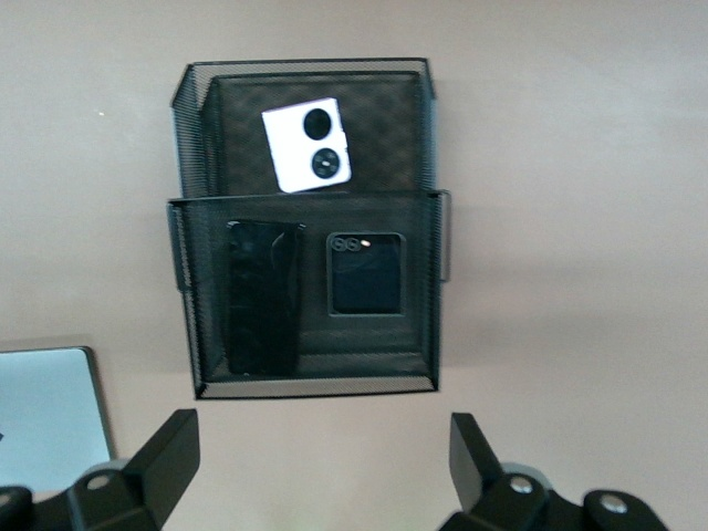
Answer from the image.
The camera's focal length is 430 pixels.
In the wrist view, how should the gripper be shifted to sit in line with the phone at column 365, row 260? 2.1 cm to the right, then 3.8 cm up
How deep is the phone at column 365, row 260 relative to the fingertips, in the gripper's pointing direction? 24.6 cm
